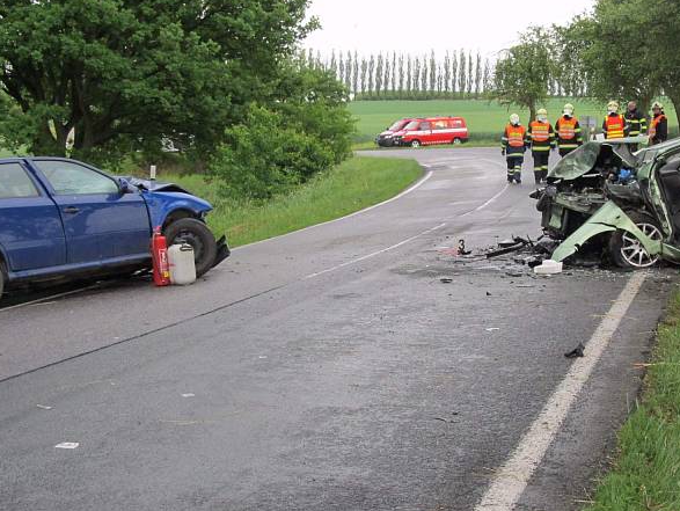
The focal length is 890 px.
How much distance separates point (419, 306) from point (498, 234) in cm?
569

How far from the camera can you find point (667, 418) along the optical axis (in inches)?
198

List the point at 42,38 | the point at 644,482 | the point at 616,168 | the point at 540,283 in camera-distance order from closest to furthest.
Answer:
the point at 644,482, the point at 540,283, the point at 616,168, the point at 42,38

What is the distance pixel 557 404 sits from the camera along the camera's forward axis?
18.0ft

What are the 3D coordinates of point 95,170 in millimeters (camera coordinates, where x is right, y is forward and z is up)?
(-2968, 10986, 1026)

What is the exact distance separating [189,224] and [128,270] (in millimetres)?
975

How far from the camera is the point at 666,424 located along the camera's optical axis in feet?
15.9

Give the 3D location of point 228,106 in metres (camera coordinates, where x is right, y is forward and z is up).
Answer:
(-3.62, 29.30, 4.87)

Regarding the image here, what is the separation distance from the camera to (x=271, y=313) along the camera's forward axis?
887cm

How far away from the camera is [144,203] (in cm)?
1134

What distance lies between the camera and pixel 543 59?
219 feet

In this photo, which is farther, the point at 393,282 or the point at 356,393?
the point at 393,282

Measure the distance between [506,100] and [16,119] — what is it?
169 feet

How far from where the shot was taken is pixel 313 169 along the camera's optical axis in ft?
102

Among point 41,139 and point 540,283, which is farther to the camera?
point 41,139

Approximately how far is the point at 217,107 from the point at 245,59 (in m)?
3.10

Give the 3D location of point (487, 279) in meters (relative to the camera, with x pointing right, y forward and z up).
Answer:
(1.74, 10.44, -0.29)

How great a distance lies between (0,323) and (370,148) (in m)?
54.2

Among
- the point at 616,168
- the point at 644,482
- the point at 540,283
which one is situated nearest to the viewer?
the point at 644,482

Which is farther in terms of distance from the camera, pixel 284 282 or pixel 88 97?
pixel 88 97

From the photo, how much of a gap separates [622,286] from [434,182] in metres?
19.5

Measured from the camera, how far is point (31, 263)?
10.2m

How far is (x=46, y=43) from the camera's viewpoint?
86.6 feet
